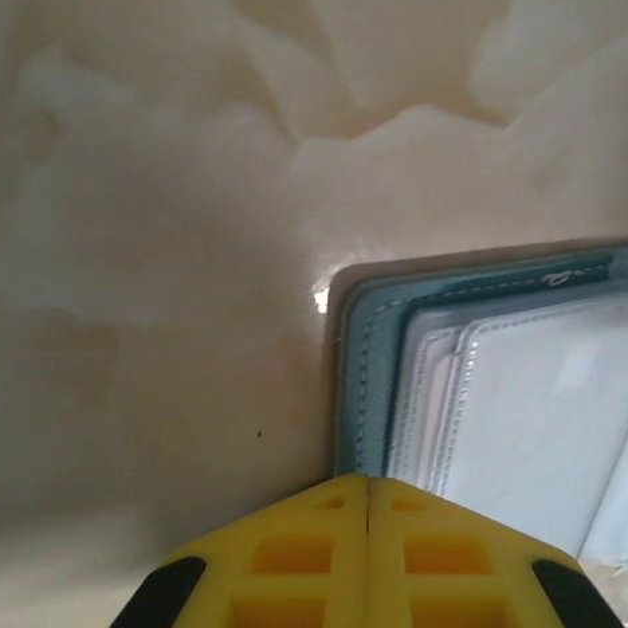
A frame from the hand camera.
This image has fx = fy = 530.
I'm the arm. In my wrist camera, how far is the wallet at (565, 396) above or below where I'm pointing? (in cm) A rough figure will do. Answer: It's 1 cm up.
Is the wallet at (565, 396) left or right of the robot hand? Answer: I'd say right.
